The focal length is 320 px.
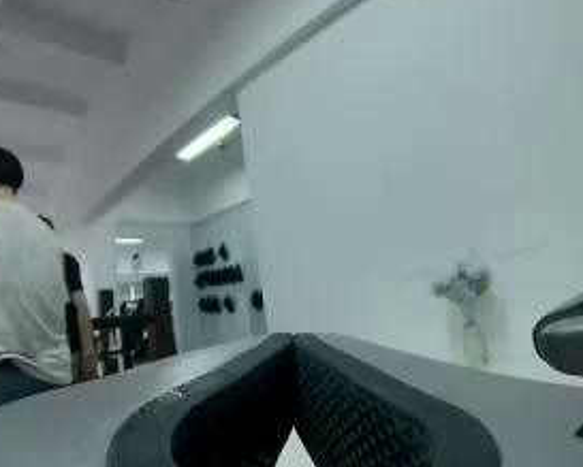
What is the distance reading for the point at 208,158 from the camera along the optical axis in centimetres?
444.4

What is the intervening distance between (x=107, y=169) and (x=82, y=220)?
3.431ft

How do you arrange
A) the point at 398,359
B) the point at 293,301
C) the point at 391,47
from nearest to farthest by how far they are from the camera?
the point at 398,359
the point at 391,47
the point at 293,301

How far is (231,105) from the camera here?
177.7 cm

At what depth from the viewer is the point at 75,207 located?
3610mm

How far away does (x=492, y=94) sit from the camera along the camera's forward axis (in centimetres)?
83.3

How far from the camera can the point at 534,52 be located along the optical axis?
73.2 centimetres

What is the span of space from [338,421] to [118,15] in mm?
3400

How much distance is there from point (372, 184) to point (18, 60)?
3660 millimetres

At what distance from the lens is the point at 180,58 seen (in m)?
2.056

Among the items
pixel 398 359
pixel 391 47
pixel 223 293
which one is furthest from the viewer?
pixel 223 293

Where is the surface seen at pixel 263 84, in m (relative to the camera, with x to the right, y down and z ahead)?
(-0.141, -0.757, 1.514)

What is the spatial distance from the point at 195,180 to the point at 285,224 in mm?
3706

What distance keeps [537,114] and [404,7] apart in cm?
65.4

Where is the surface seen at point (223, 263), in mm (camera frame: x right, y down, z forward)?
(-950, 431, 4493)

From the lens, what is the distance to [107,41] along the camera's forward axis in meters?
2.604

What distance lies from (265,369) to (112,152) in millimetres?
3351

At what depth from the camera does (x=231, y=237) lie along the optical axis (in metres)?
4.356

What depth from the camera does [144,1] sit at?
7.217ft

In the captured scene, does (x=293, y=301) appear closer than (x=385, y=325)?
No

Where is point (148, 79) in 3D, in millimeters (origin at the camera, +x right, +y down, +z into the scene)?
(-1245, -1298, 2421)

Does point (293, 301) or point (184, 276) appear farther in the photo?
point (184, 276)

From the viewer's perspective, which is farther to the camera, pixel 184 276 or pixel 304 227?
pixel 184 276
